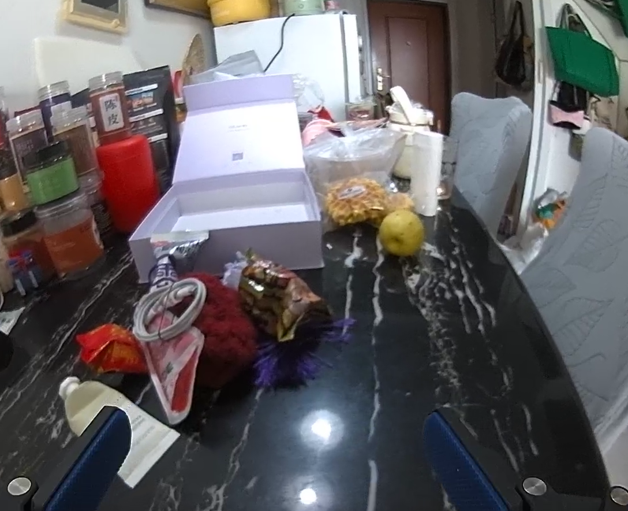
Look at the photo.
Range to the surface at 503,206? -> Around 75.6 cm
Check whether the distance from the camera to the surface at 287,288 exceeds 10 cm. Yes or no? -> Yes
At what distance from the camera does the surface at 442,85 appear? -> Around 352.3 cm
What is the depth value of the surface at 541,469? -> Around 17.2 cm
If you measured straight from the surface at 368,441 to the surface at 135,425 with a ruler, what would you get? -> Around 16.1 cm
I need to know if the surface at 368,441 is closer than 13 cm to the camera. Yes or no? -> No
